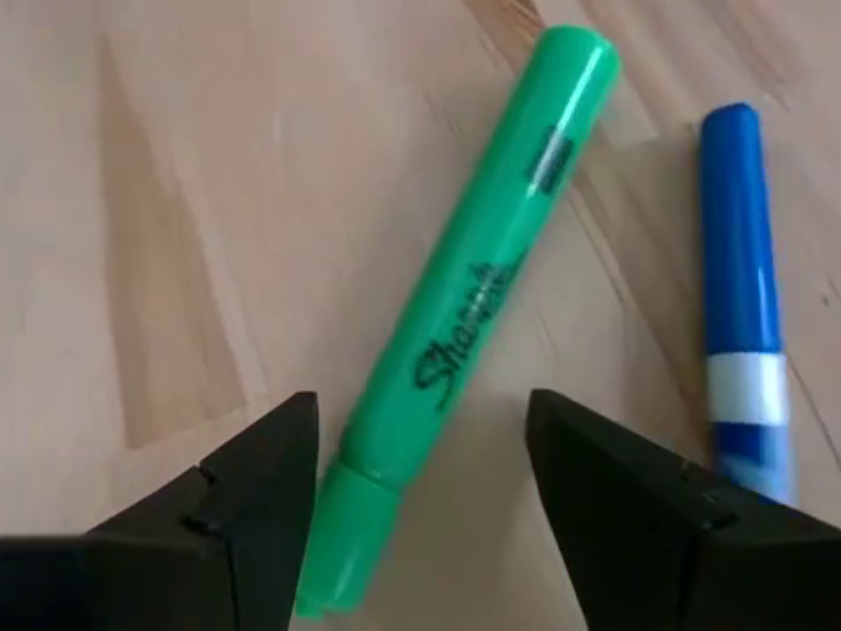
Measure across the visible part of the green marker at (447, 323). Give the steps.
Physical span ≈ 1.6 cm
Opposite edges: (407, 303), (483, 341)
Apparent span = √((483 − 407)² + (341 − 303)²) = 85 px
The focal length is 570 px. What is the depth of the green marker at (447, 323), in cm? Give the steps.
Depth = focal length × physical span ÷ apparent span = 570 × 1.6 ÷ 85 = 10.7 cm
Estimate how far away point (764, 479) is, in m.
0.094
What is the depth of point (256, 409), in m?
0.124
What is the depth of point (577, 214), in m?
0.116
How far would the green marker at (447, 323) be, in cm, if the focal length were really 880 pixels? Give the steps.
Depth = focal length × physical span ÷ apparent span = 880 × 1.6 ÷ 85 = 16.6 cm
